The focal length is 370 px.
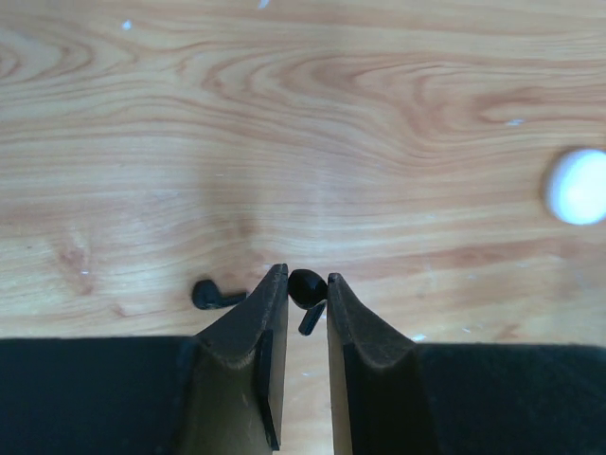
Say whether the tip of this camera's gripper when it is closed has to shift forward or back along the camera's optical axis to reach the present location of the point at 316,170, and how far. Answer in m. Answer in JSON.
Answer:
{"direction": "forward", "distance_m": 0.054}

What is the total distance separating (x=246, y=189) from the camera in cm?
19.6

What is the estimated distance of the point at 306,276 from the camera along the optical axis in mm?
145

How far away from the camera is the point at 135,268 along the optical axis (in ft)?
0.627

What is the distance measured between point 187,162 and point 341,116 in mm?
84

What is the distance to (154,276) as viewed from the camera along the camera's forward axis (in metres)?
0.194

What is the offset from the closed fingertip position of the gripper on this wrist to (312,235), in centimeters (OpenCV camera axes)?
(0.3, -1.6, 6.3)

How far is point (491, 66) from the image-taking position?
0.709ft

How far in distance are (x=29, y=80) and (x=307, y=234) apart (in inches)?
5.84

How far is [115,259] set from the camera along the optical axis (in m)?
0.187

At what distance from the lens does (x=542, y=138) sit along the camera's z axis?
23.7 centimetres

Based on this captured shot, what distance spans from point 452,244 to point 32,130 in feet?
0.773

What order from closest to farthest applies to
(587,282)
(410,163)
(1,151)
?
(1,151), (410,163), (587,282)

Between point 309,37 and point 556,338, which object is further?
point 556,338

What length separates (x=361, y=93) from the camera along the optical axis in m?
0.200

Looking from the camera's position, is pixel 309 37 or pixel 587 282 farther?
pixel 587 282

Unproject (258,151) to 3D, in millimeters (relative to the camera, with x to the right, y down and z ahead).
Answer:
(-26, -42, 193)

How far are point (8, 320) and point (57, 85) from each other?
0.117 m

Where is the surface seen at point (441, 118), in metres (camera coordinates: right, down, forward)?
(0.078, -0.066, 0.216)

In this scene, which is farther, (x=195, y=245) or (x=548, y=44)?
(x=548, y=44)

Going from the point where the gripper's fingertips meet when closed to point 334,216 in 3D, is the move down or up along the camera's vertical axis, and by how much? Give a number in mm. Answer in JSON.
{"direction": "up", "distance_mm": 27}

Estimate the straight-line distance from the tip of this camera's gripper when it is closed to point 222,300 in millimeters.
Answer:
74

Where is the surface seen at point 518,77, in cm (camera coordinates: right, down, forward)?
(12.8, -9.3, 22.2)

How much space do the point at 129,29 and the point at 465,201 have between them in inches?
8.11

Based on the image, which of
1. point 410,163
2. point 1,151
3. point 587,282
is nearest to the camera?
point 1,151

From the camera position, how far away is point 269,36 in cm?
18.1

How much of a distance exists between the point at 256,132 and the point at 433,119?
0.339 ft
